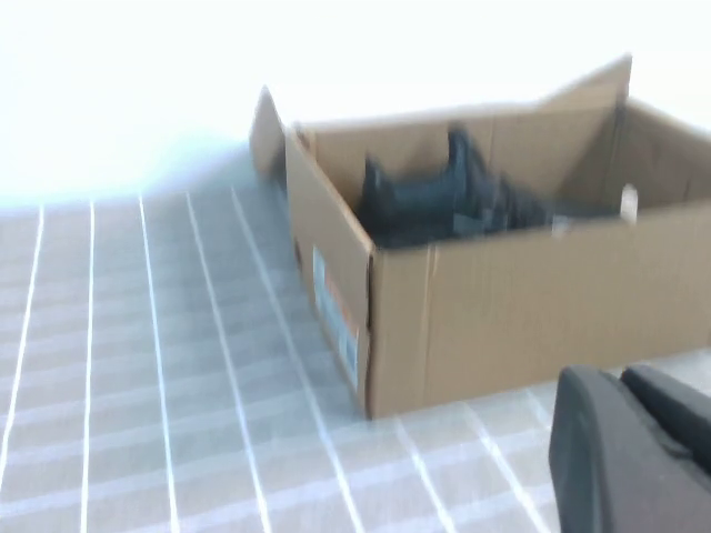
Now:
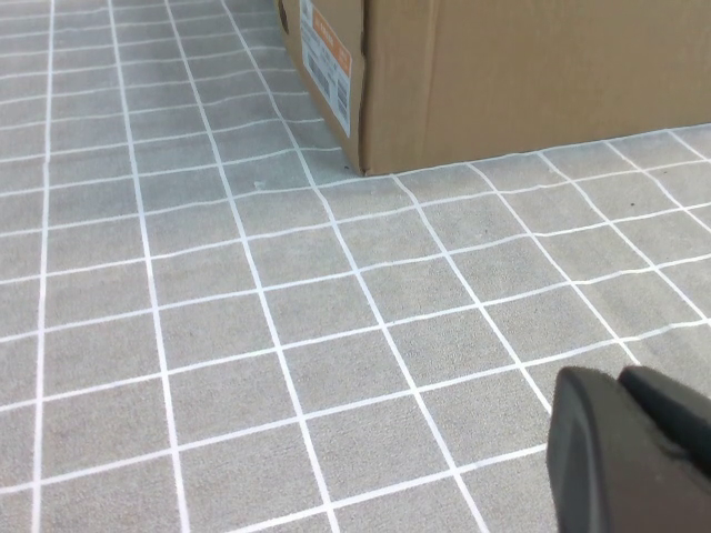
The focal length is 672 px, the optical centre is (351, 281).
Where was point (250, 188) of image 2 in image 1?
[268, 437]
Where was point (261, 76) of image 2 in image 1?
[278, 307]
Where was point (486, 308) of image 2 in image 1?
out of view
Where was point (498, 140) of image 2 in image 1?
[490, 386]
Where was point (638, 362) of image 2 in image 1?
out of view
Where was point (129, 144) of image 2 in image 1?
[160, 387]
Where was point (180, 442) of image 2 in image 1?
out of view
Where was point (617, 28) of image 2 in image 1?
[589, 297]
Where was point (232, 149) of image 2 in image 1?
[252, 392]
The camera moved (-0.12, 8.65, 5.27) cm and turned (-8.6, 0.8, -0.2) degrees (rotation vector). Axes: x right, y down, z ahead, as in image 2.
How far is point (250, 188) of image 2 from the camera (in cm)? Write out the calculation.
Same point in image 1: (268, 437)
Lens distortion: small
With the camera's turn undone = (268, 437) rotated by (8.6, -0.8, 0.2) degrees = (260, 333)
Parallax in y = 333 - 188 = 145 px
Pixels from centre = 333 - 281 = 52 px
Depth = (focal length * move down - pixels from centre * move ahead) / parallax = (672 * 8.65 - 52 * 5.27) / 145 = (5812.8 - 274.04) / 145 = 5538.76 / 145 = 38.2 cm
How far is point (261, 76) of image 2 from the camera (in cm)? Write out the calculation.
Same point in image 1: (278, 307)
Lens distortion: small
With the camera's turn undone = (278, 307) rotated by (8.6, -0.8, 0.2) degrees = (268, 205)
Parallax in y = 205 - 76 = 129 px
Pixels from centre = 205 - 281 = -76 px
Depth = (focal length * move down - pixels from centre * move ahead) / parallax = (672 * 8.65 - (-76) * 5.27) / 129 = (5812.8 - (-400.52)) / 129 = 6213.32 / 129 = 48.2 cm
